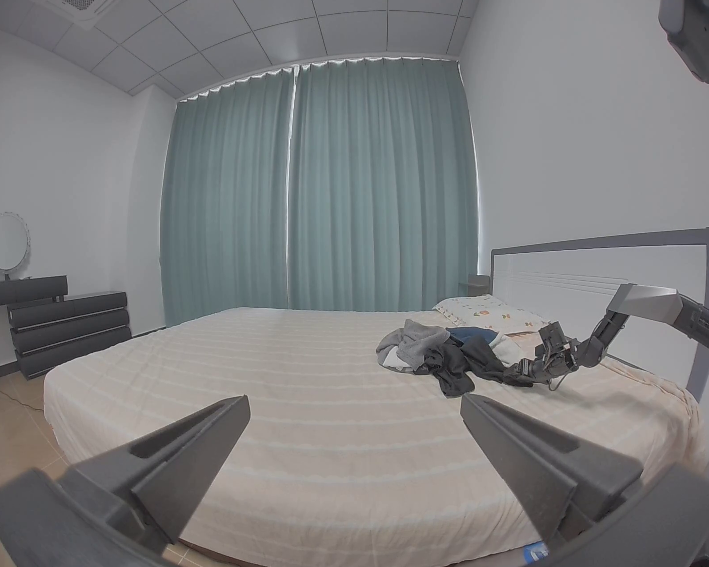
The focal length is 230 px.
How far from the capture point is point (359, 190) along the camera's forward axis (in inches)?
75.53

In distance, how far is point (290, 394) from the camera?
555 millimetres

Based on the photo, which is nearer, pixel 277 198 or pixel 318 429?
pixel 318 429

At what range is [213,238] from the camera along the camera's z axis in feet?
6.808

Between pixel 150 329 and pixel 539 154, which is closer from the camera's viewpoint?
pixel 539 154

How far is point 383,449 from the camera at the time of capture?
0.366m

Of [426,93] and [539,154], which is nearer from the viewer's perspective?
[539,154]

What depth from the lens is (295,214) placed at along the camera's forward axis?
6.513ft

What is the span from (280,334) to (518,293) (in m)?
1.356

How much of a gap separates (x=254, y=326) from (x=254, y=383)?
66.2cm

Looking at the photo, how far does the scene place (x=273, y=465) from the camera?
0.315 meters

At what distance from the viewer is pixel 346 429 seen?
42.8cm

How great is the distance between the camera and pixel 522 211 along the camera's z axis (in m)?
1.172

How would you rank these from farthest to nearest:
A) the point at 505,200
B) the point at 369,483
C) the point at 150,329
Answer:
the point at 150,329
the point at 505,200
the point at 369,483

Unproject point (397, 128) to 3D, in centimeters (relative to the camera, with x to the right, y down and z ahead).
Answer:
(39.2, -141.0, 183.9)

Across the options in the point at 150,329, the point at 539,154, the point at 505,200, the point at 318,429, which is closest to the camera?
the point at 318,429

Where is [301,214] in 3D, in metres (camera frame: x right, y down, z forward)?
(-0.470, -0.616, 1.980)

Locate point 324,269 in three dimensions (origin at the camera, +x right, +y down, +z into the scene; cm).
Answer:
(-26.1, -11.9, 200.4)

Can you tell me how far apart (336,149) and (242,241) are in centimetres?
122.2

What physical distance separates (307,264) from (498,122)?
1.907 metres

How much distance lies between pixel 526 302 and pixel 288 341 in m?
1.282

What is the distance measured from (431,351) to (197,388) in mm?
702

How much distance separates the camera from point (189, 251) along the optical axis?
2.111 metres
